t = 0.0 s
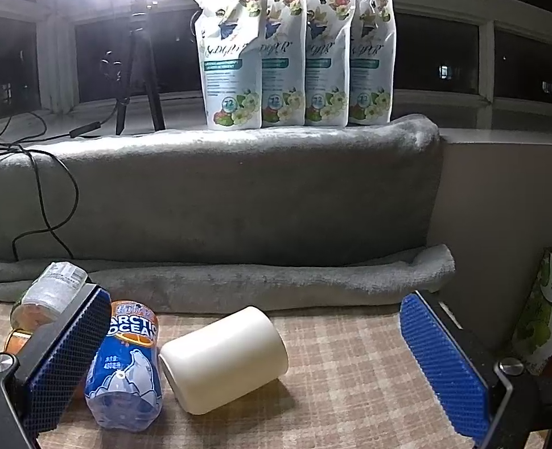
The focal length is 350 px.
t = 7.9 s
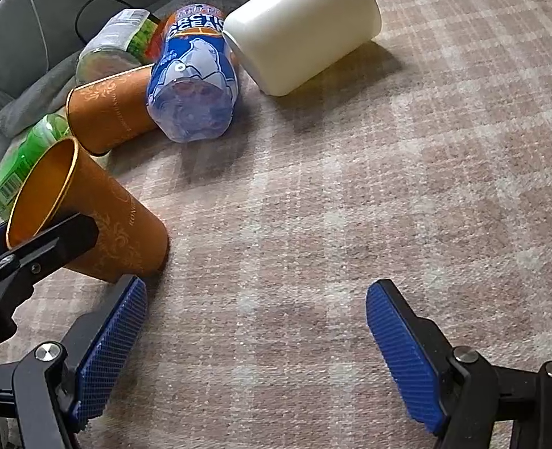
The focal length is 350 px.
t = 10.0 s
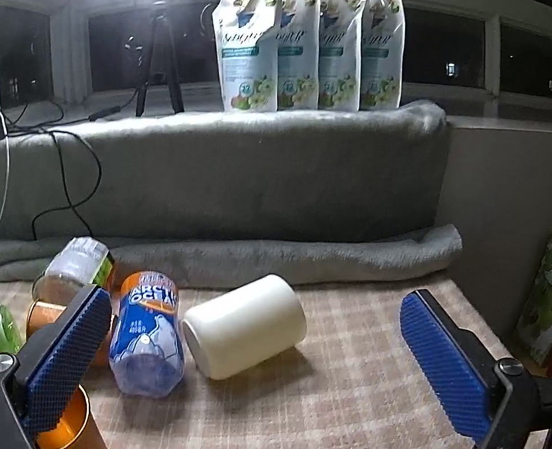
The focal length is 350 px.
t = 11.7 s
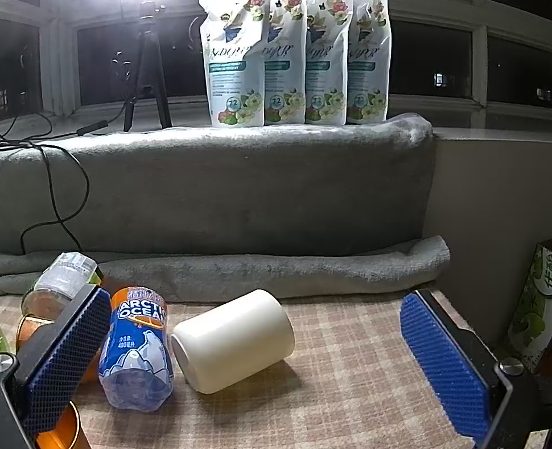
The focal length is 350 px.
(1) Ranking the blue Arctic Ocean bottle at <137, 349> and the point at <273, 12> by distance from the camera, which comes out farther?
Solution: point at <273, 12>
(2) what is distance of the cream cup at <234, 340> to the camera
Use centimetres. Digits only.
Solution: 29.0
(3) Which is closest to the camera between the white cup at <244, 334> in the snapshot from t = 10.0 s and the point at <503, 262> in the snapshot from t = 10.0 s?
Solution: white cup at <244, 334> in the snapshot from t = 10.0 s
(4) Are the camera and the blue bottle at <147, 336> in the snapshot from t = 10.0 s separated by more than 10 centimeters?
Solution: Yes
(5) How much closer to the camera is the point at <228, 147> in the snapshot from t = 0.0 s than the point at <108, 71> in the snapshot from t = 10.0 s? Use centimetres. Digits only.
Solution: 68.3
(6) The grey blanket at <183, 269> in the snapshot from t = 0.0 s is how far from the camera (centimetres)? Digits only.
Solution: 41.6
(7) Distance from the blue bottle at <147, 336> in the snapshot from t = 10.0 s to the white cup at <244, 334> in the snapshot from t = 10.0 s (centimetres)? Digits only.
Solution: 8.2
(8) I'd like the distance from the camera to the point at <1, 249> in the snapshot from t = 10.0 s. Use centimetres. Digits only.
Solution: 40.9
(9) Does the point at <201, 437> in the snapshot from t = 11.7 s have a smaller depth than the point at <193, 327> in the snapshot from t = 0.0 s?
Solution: Yes
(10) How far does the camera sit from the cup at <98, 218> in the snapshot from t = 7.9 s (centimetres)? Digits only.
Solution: 16.4
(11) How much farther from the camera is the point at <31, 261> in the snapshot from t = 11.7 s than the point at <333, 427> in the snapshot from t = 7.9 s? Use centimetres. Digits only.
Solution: 27.8
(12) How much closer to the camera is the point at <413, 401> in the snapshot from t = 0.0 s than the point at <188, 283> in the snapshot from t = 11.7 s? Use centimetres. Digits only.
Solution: 13.8
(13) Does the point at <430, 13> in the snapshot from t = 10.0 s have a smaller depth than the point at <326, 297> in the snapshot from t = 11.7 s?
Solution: No
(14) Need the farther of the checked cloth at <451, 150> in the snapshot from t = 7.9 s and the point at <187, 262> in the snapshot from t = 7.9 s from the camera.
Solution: point at <187, 262> in the snapshot from t = 7.9 s
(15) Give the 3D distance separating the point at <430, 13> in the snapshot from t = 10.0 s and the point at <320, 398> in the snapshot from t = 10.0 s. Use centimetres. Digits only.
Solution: 133.8
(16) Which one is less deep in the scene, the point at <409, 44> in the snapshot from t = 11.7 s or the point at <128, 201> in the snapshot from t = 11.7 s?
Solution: point at <128, 201> in the snapshot from t = 11.7 s
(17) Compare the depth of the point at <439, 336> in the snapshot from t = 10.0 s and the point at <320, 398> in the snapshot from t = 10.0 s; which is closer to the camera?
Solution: point at <439, 336> in the snapshot from t = 10.0 s
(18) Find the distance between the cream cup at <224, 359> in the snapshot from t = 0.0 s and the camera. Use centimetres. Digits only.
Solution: 27.3
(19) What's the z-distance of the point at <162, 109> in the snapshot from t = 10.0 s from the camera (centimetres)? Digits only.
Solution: 53.3
